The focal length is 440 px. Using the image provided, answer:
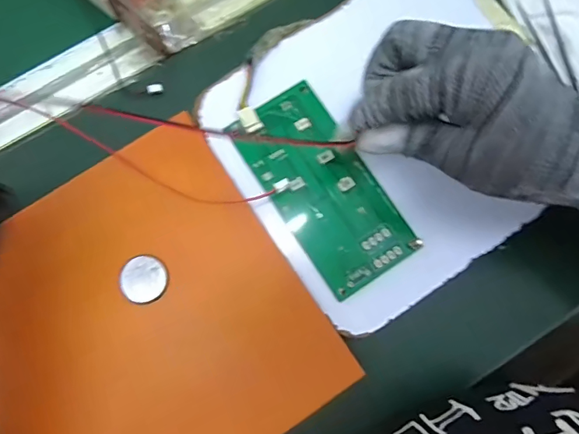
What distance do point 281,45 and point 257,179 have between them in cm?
9.7

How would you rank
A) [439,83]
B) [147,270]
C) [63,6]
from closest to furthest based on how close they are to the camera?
1. [439,83]
2. [147,270]
3. [63,6]

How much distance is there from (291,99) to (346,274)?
4.76 inches

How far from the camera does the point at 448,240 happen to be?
0.962 feet

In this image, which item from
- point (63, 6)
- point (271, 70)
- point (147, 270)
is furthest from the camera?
point (63, 6)

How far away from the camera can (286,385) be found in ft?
0.873

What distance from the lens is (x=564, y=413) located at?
0.222 m

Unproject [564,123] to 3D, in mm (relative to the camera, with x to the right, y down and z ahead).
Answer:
(120, -41, 209)

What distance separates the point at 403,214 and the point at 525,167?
0.297 ft

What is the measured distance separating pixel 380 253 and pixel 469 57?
0.126m

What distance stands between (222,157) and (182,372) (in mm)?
138

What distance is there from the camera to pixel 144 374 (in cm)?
25.9

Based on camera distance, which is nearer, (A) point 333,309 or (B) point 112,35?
(A) point 333,309

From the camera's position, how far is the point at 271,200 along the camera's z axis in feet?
0.948

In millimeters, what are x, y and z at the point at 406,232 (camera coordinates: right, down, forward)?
(74, 10, 293)

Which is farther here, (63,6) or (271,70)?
(63,6)

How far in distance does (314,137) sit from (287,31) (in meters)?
0.082

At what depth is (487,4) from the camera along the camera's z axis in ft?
1.122

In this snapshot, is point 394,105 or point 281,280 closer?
point 394,105

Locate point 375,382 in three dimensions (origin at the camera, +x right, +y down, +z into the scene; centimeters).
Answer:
(5.5, 10.7, 29.3)

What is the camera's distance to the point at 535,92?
0.675 ft

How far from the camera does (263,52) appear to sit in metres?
0.302

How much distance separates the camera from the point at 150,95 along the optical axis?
1.013 feet
